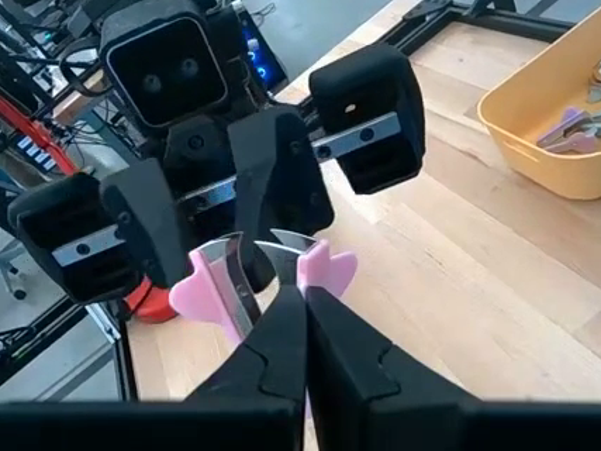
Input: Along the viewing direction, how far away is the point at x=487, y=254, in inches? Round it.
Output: 19 inches
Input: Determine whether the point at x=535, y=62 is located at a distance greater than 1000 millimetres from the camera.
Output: No
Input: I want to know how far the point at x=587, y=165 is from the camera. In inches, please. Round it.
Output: 16 inches
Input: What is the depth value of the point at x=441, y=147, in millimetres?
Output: 604 millimetres
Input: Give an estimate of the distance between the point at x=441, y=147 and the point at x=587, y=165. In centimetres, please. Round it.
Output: 21 centimetres
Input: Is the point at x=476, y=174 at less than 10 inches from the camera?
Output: No
